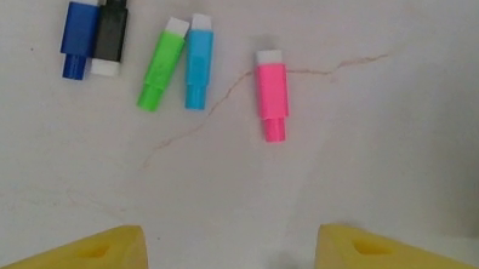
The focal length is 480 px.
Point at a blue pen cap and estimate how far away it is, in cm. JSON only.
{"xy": [200, 36], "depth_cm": 20.8}
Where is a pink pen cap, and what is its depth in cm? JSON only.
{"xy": [269, 67], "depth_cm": 21.3}
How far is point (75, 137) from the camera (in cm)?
21.4
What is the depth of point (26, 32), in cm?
21.4
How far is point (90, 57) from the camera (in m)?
0.21
